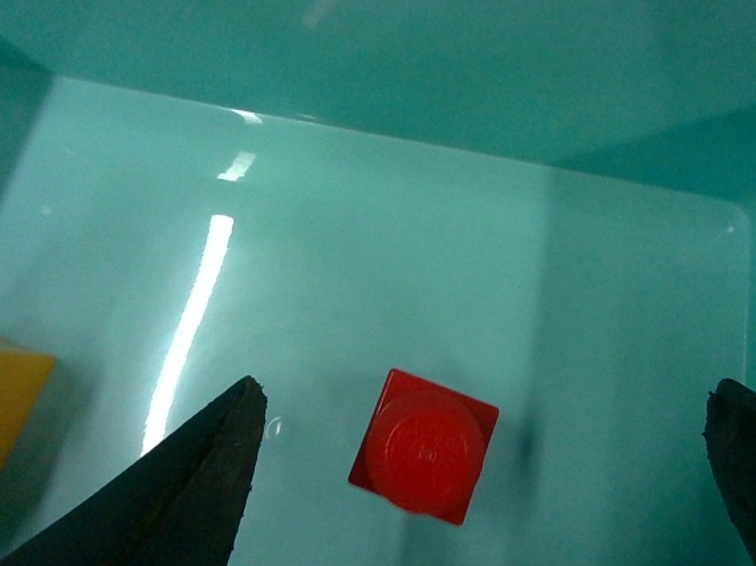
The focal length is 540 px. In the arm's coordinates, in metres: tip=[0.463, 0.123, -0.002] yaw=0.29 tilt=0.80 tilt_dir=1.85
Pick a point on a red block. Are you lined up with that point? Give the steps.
Red block: at (425, 444)
Spot straight below the gripper: (468, 392)
Offset right in the picture ~ -0.011 m
Offset up in the picture ~ -0.012 m
Picture right, in the arm's axes = (cos(yaw), sin(yaw)) = (cos(0.29), sin(0.29)) = (0.958, 0.286)
Picture up, in the arm's axes = (-sin(yaw), cos(yaw)) = (-0.286, 0.958)
Move = offset right * picture right + offset up * picture up = -0.011 * (0.958, 0.286) + (-0.012) * (-0.286, 0.958) = (-0.007, -0.015) m
New position = tip + move = (0.463, 0.123) + (-0.007, -0.015) = (0.456, 0.108) m
Length of the move = sqrt((-0.007)**2 + (-0.015)**2) = 0.017 m
Lined up (within 0.02 m)? 0.017 < 0.02, so yes
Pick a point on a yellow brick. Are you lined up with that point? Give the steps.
Yellow brick: at (24, 391)
Spot straight below the gripper: (468, 392)
Offset right in the picture ~ -0.135 m
Offset up in the picture ~ -0.001 m
Picture right, in the arm's axes = (cos(yaw), sin(yaw)) = (cos(0.29), sin(0.29)) = (0.958, 0.286)
Picture up, in the arm's axes = (-sin(yaw), cos(yaw)) = (-0.286, 0.958)
Move = offset right * picture right + offset up * picture up = -0.135 * (0.958, 0.286) + (-0.001) * (-0.286, 0.958) = (-0.129, -0.040) m
New position = tip + move = (0.463, 0.123) + (-0.129, -0.040) = (0.334, 0.083) m
Length of the move = sqrt((-0.129)**2 + (-0.040)**2) = 0.135 m
Lined up (within 0.02 m)? 0.135 >= 0.02, so no
